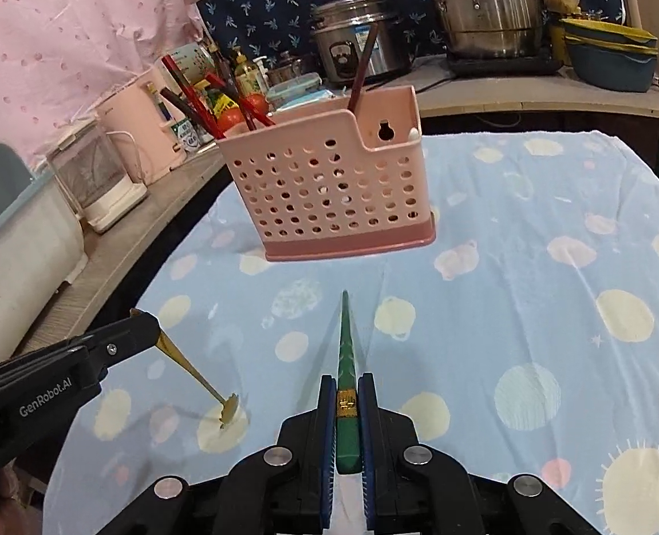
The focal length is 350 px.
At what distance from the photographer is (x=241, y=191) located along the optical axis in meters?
0.348

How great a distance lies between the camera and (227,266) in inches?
16.14

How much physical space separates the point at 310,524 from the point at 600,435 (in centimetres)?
20.2

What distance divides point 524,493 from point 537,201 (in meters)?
0.361

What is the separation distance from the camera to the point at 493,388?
208mm

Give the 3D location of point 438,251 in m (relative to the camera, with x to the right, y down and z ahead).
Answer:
(0.102, -0.016, 0.324)

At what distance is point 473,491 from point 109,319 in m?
0.514

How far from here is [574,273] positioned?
25.0 centimetres

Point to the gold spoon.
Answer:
(198, 373)

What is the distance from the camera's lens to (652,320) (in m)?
0.188

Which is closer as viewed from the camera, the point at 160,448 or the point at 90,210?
the point at 160,448

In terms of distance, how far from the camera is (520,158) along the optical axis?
41.6 centimetres

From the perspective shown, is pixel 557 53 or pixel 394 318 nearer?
pixel 394 318

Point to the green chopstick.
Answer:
[347, 339]

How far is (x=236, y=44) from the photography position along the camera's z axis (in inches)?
45.40

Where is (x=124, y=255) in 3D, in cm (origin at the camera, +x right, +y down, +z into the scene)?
(-30.7, -2.4, 46.9)

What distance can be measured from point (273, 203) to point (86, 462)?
334 millimetres

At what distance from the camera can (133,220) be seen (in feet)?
1.926
